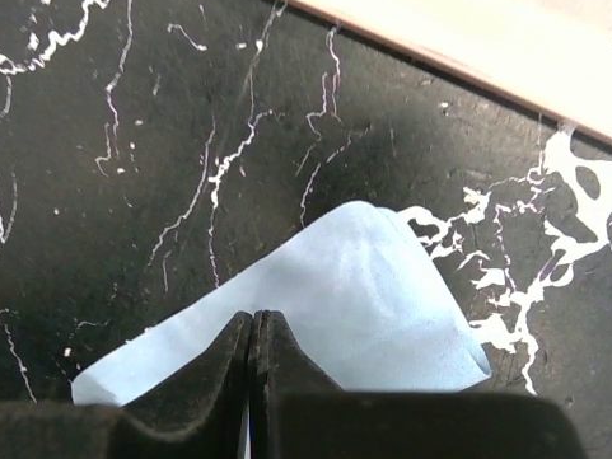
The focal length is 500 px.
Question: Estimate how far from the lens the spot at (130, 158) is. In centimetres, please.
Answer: 15.9 centimetres

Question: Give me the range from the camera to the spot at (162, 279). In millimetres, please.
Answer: 165 millimetres

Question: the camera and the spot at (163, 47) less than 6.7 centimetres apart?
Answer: no

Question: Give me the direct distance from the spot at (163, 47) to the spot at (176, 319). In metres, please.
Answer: 0.086 metres

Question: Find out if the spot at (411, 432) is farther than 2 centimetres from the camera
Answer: yes

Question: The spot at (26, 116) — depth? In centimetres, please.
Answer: 16.3 centimetres

